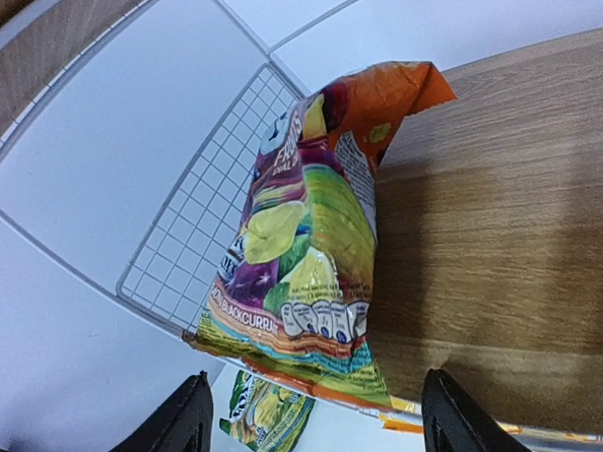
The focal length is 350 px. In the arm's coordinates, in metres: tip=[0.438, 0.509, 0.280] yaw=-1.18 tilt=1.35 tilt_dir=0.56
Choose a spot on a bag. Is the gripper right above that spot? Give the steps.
Bag: pixel (289, 297)
Where the gripper would land: (339, 402)
Offset right in the image ≈ -0.006 m
Offset up in the image ≈ 0.034 m
Image right, in the arm's axes = (cos(yaw), sin(yaw)) = (cos(-1.18), sin(-1.18)) = (0.381, -0.925)
Image up, in the arm's axes = (-sin(yaw), cos(yaw)) = (0.925, 0.381)
Move = offset right × image right + offset up × image up = -0.006 × (0.381, -0.925) + 0.034 × (0.925, 0.381) = (0.029, 0.019) m
Target = tip + move = (0.438, 0.509) + (0.029, 0.019) = (0.467, 0.528) m
Distance to move = √(0.029² + 0.019²) = 0.035 m
Lined up (within 0.02 m)? 0.035 ≥ 0.02, so no
